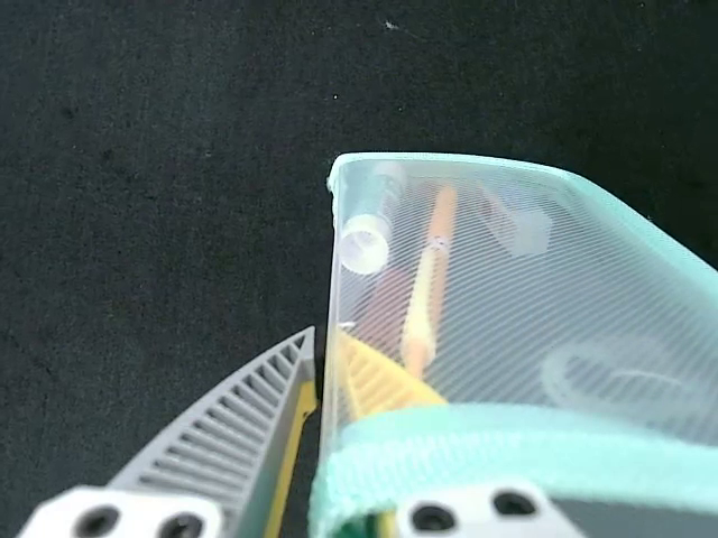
Q: I want to know how far the point at (194, 110) is from the camera. A rough figure will do. Say it as you would aloud.
A: two hundred thirty millimetres
Q: Estimate how far from the lens the point at (182, 205) is. A rough figure will do. Say it as you would aloud.
A: two hundred thirty-four millimetres
Q: Looking at this photo, what's the depth of the point at (293, 270)? A rough figure will do. Say it as you would aloud.
A: two hundred thirty-eight millimetres
Q: How far into the scene is the point at (340, 91), counting from the camera? A rough figure will do. Say it as you would aloud.
A: two hundred thirty-one millimetres
